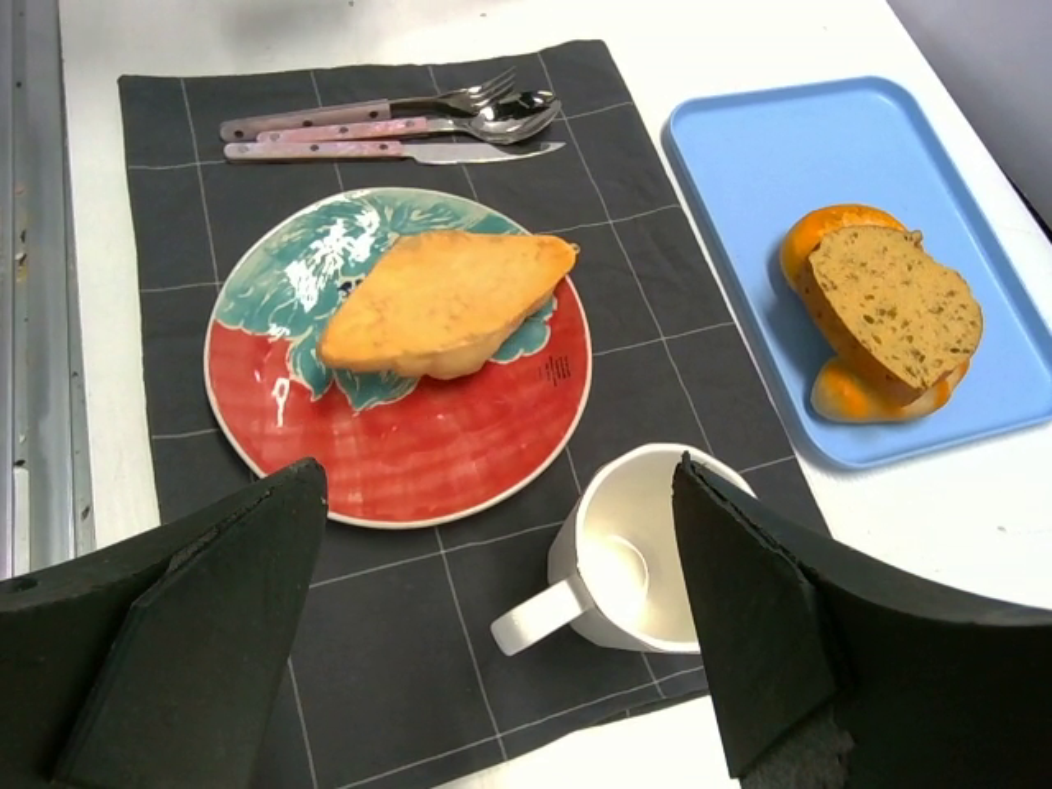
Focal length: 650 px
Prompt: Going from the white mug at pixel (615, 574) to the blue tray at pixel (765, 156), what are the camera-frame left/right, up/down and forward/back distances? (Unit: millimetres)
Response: 137 to the right, then 284 up, then 150 forward

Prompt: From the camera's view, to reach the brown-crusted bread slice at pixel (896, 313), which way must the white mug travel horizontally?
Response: right

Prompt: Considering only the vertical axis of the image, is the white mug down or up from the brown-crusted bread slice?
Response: down

